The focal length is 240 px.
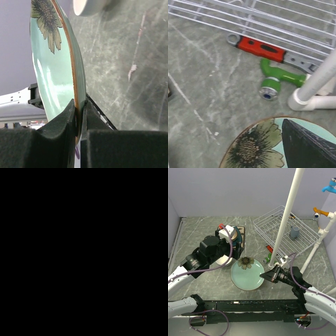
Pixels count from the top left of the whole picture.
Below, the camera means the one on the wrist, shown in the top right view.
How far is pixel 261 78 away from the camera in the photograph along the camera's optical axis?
0.501 meters

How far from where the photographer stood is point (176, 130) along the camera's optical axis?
42.3cm

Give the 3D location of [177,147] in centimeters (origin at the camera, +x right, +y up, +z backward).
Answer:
(-13.6, -11.5, -41.0)

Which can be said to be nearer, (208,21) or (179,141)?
(179,141)

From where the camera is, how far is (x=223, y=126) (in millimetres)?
442

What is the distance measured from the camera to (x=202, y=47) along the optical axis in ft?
1.666

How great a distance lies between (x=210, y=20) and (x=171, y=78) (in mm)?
169

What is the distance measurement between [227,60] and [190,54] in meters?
0.079

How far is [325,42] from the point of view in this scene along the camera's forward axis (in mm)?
570

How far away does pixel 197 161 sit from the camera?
407 mm

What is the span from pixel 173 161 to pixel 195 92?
13.7cm

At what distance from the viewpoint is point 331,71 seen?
0.344m

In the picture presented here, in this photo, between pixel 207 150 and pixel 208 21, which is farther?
pixel 208 21

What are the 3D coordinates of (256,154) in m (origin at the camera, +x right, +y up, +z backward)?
(0.004, -0.085, -0.285)

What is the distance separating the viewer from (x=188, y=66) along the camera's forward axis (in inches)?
18.98

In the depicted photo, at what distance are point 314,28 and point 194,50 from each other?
0.867 ft

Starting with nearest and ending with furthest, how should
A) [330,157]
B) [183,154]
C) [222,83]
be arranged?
[330,157]
[183,154]
[222,83]
